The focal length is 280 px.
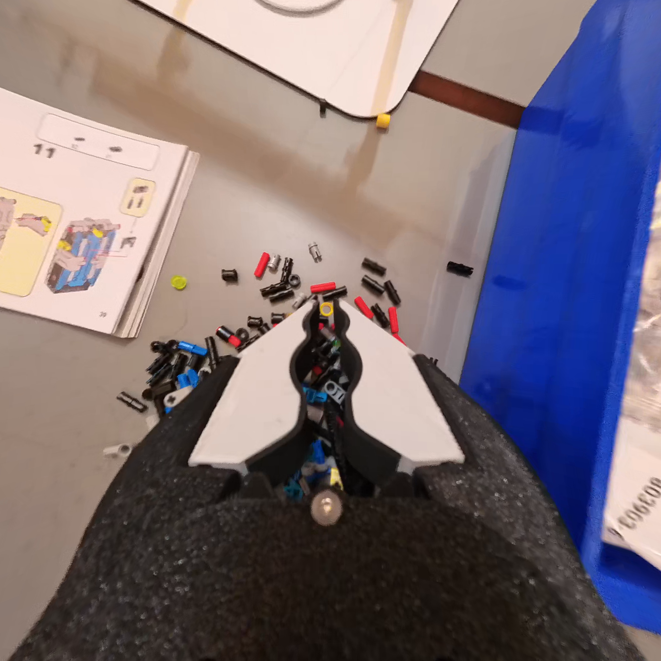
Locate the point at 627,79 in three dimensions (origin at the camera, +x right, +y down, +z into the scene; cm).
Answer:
(11.1, -9.4, 10.3)

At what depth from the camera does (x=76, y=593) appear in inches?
1.75

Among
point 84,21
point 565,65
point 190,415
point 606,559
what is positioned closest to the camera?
point 190,415

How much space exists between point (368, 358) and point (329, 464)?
95 mm

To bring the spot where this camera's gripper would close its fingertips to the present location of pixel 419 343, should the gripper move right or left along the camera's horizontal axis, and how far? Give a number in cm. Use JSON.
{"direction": "right", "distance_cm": 5.8}

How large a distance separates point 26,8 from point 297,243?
24.3cm

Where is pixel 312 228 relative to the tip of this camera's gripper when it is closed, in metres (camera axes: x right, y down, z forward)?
(-0.011, -0.052, 0.030)

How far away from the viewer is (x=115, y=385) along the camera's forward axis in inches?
6.38

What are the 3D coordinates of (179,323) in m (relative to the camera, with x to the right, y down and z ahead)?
(-0.092, -0.005, 0.169)

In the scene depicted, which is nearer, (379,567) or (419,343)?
(379,567)

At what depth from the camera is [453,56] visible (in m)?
0.20

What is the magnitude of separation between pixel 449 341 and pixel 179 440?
16.0cm

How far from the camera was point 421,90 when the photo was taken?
19.9 cm

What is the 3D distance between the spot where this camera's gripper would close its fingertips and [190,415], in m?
0.09

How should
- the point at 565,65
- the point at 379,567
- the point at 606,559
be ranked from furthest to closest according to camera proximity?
the point at 565,65 → the point at 606,559 → the point at 379,567

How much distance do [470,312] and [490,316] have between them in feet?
0.08

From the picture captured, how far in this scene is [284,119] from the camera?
0.19m

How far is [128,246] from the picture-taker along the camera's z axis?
6.55 inches

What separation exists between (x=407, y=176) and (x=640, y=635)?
31.4 centimetres

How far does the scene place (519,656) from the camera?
36mm

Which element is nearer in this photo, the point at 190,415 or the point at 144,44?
the point at 190,415

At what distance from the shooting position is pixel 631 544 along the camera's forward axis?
105mm

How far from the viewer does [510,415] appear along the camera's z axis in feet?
0.38

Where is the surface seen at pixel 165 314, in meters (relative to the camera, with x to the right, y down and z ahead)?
(-0.101, -0.010, 0.169)

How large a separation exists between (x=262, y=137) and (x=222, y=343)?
5.52 inches

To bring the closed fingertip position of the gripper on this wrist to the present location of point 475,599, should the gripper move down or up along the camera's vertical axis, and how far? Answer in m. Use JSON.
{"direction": "down", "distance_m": 0.055}

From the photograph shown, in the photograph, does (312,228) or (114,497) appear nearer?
(114,497)
